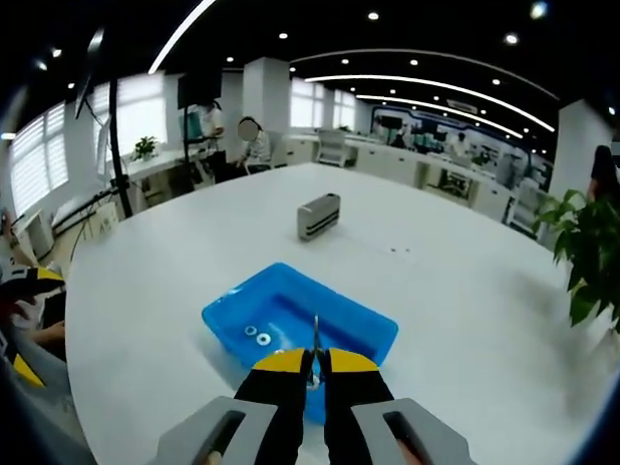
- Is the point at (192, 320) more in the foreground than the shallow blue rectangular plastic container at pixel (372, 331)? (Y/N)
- N.
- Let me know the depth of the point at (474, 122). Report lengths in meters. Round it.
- 3.80 meters.
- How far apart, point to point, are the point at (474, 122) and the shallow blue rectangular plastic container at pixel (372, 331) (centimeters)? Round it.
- 638 centimeters.
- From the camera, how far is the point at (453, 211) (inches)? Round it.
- 25 inches.
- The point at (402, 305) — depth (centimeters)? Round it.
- 27 centimeters.
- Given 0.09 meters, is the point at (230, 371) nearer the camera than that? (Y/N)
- N.
